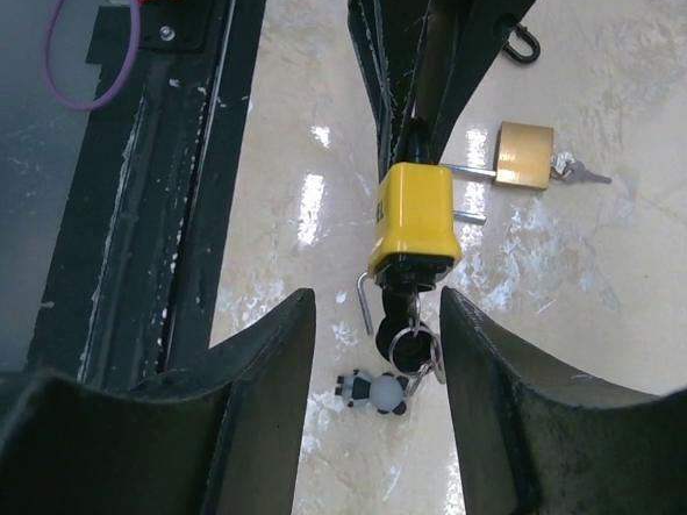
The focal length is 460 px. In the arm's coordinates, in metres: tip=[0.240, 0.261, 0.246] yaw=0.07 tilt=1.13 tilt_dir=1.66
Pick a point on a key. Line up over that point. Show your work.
Key: pixel (577, 174)
Going straight down, the gripper lands at: (378, 303)
Error right in the image: about 0.162 m
Error up in the image: about 0.135 m
Image right, in the arm's axes = (cos(yaw), sin(yaw)) = (cos(0.07), sin(0.07)) = (0.998, 0.070)
Image up, in the arm's axes = (-sin(yaw), cos(yaw)) = (-0.070, 0.998)
Move = error right * image right + error up * image up = 0.162 * (0.998, 0.070) + 0.135 * (-0.070, 0.998) = (0.152, 0.146) m
Goal = tip + move = (0.240, 0.261) + (0.152, 0.146) = (0.392, 0.407) m
Distance to move = sqrt(0.152^2 + 0.146^2) = 0.211 m
Already lined up (within 0.02 m)? 0.211 >= 0.02, so no
